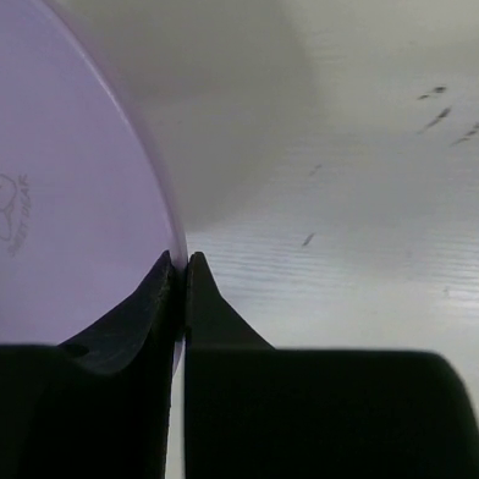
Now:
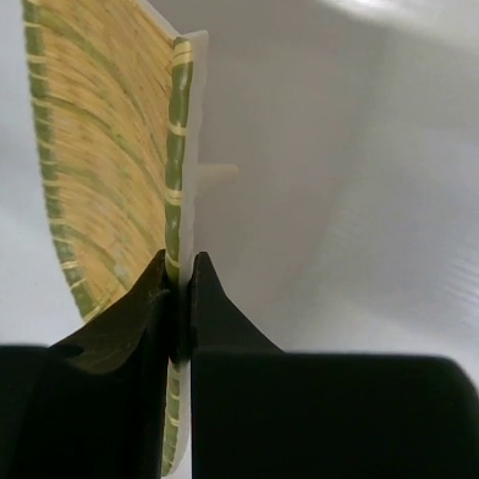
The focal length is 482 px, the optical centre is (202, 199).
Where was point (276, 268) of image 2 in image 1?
hidden
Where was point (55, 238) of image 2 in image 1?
hidden
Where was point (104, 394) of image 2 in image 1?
on the gripper
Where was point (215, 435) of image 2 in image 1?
on the gripper
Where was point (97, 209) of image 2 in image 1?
hidden
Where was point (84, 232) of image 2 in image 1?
hidden
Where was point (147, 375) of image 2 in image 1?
on the gripper
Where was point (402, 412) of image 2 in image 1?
on the gripper
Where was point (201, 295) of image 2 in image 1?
on the gripper
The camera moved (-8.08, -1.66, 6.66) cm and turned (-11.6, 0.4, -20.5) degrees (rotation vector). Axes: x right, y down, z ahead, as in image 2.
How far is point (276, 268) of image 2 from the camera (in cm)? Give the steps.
Match in image 1: hidden, so can't triangulate
Depth ≈ 23.6 cm
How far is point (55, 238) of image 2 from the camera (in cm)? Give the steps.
Match in image 1: hidden, so can't triangulate
Depth ≈ 28.4 cm
